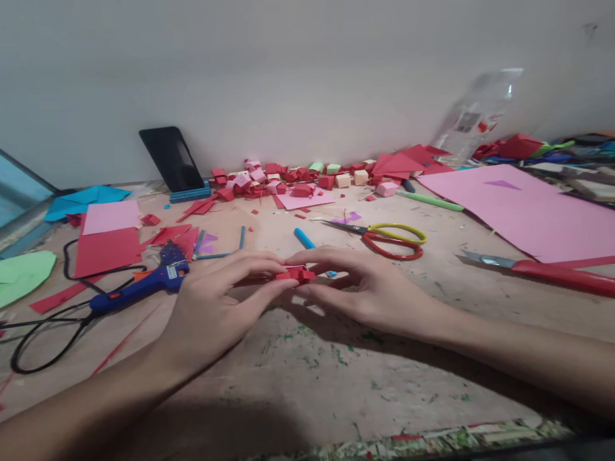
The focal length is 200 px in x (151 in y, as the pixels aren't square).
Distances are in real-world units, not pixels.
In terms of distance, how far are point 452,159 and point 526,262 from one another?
13.56 inches

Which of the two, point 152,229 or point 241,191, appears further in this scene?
point 241,191

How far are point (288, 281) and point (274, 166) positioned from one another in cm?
38.9

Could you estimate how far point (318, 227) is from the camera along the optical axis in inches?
13.88

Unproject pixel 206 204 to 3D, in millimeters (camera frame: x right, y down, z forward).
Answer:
(-217, -74, 409)

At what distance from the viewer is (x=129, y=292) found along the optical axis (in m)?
0.219

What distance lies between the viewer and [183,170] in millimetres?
416

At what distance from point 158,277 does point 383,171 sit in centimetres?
49.8

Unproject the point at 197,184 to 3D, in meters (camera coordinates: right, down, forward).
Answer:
(-0.256, -0.144, 0.443)

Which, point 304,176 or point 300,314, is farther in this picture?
point 304,176

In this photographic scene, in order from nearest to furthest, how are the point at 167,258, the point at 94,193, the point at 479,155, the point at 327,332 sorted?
the point at 327,332 → the point at 167,258 → the point at 94,193 → the point at 479,155

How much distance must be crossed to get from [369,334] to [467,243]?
0.784 feet

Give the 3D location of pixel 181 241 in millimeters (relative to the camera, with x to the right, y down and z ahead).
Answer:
(-211, 24, 315)

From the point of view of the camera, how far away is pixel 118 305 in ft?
0.709

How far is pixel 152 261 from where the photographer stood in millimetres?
287

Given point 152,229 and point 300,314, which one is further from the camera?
point 152,229

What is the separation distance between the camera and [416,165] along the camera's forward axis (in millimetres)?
493

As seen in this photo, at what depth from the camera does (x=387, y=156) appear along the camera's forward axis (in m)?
0.480

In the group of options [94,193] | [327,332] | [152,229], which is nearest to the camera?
[327,332]

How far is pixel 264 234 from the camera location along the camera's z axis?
34.0 cm

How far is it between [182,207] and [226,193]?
0.104 meters

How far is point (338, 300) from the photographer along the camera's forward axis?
181 mm

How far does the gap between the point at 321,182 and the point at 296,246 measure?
222 mm
